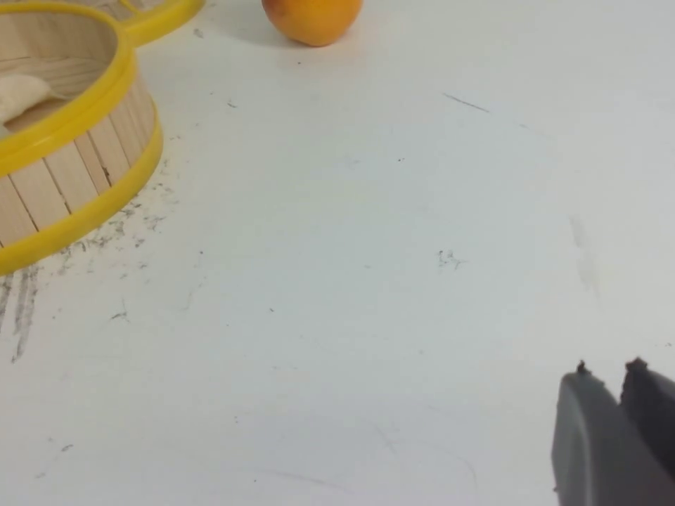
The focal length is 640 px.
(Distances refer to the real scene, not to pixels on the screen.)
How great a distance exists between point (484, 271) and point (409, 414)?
0.088 metres

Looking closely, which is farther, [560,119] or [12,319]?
[560,119]

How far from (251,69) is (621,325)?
0.332 meters

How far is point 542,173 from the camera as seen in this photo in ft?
1.180

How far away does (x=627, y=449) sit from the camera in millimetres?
85

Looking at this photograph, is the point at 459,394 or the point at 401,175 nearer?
the point at 459,394

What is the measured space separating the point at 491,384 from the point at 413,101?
0.232m

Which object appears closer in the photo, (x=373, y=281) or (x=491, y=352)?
(x=491, y=352)

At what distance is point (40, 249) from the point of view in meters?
0.345

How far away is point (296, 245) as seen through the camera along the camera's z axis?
336 millimetres

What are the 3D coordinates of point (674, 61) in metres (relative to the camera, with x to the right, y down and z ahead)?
(0.230, -0.131, 0.434)

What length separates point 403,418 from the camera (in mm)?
253

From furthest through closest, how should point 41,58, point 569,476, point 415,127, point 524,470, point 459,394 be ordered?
point 41,58 → point 415,127 → point 459,394 → point 524,470 → point 569,476

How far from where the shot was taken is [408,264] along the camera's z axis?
1.041 ft

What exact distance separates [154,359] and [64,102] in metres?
0.213

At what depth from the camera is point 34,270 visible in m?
0.343

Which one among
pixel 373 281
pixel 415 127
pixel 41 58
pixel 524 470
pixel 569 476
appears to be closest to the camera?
pixel 569 476

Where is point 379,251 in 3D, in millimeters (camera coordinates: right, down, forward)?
(22, -1, 327)

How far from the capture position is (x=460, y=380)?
26.3cm

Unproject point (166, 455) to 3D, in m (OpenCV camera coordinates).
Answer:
(-0.067, 0.080, 0.253)

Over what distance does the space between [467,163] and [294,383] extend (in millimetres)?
176

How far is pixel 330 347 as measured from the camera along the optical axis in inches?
11.17

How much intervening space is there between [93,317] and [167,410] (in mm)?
73
